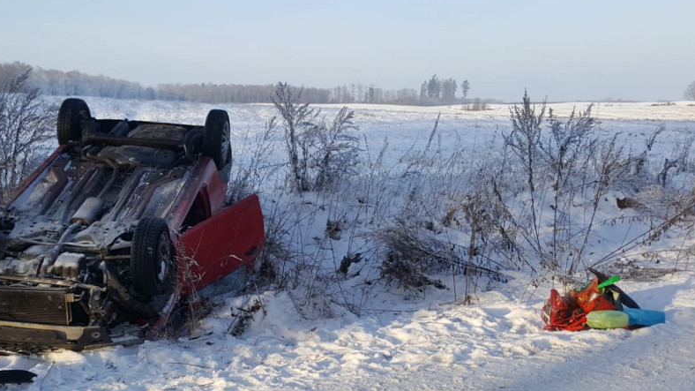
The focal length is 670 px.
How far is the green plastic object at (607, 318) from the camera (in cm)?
528.1
